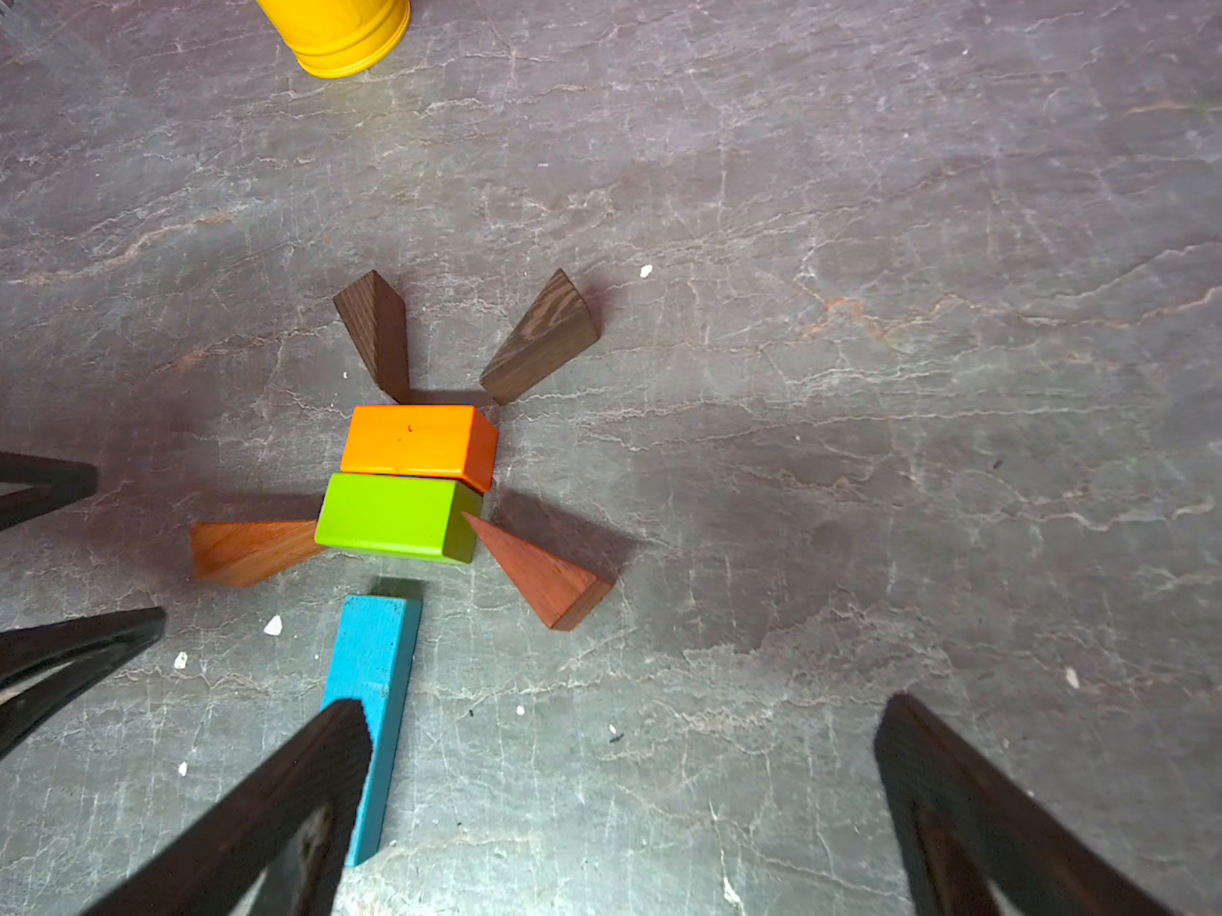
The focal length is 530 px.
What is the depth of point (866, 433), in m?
0.231
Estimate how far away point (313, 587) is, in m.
0.252
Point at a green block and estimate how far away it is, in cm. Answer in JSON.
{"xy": [382, 515], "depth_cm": 22.7}
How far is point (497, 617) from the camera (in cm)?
23.3
